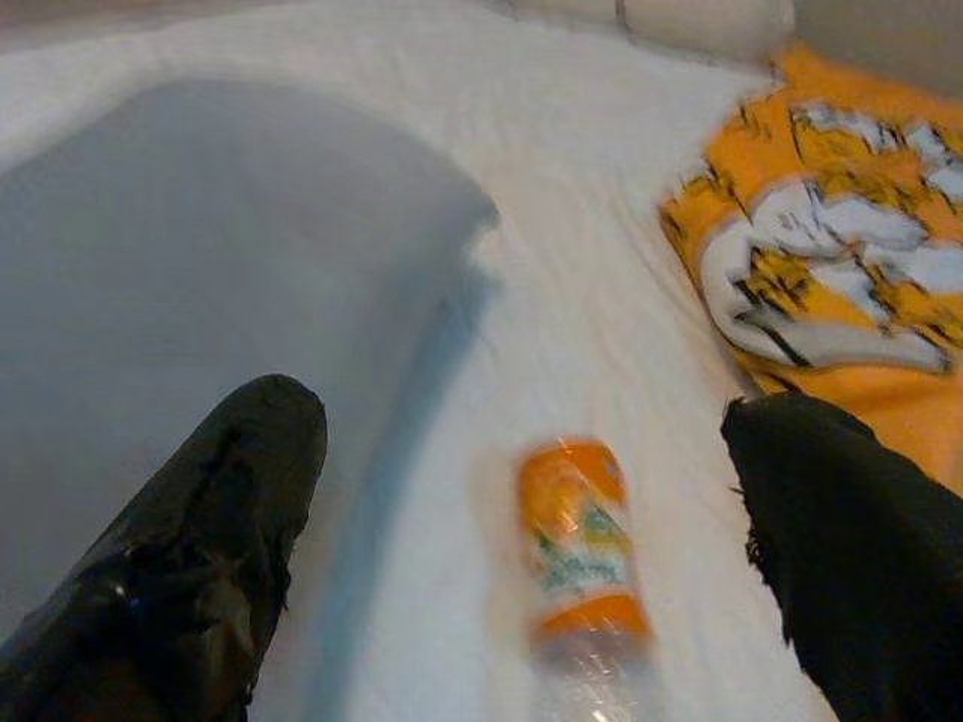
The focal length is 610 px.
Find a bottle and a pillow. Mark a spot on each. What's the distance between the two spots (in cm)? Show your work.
Bottle: at (590, 623), depth ≈ 24.9 cm
Pillow: at (229, 233), depth ≈ 24.5 cm
Offset across the image ≈ 21.5 cm
Depth offset = 24.9 − 24.5 = 0.4 cm
Total distance = √(offset across the image² + depth offset²) = √(21.5² + 0.4²) = 21.5 cm
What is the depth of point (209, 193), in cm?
25.7
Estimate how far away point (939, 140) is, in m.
0.732
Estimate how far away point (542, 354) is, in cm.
42.3
